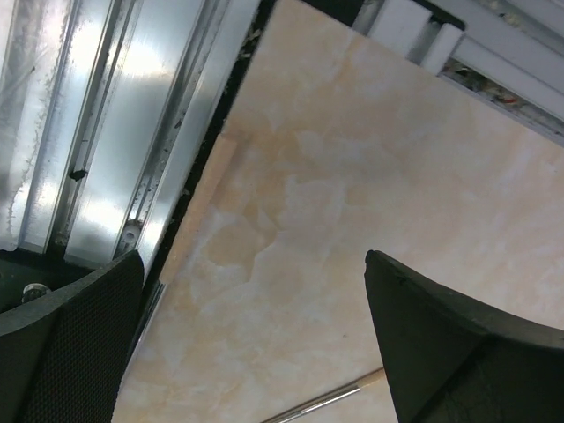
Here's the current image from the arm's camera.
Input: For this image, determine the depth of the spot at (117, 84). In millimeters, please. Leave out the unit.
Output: 146
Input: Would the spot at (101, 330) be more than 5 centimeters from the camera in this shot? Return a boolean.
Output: true
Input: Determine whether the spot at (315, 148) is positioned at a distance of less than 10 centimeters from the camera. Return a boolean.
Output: false
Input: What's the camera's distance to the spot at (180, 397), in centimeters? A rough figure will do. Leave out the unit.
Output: 23
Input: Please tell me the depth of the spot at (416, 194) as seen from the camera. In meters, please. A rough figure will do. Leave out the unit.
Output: 0.19
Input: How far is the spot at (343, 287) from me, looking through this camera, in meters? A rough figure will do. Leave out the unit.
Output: 0.21
